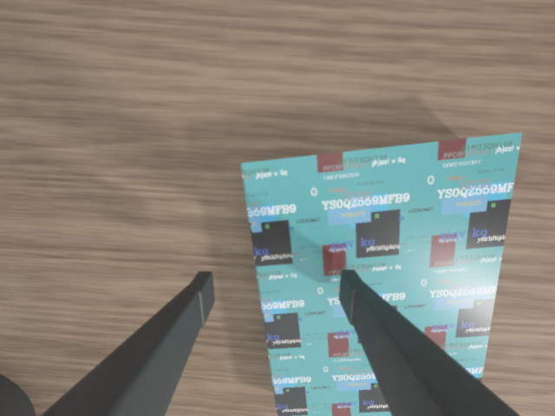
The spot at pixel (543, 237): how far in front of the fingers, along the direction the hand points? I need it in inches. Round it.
1 inch along the approach axis.

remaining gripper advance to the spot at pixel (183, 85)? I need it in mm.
Looks like 36 millimetres.

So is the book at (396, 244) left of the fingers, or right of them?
Going by the photo, right.

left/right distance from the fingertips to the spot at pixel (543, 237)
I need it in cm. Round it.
17 centimetres right, roughly.

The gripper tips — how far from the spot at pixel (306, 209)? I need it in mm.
Something like 41 millimetres.

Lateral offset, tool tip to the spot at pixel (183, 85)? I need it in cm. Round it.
Estimate: 5 centimetres left.

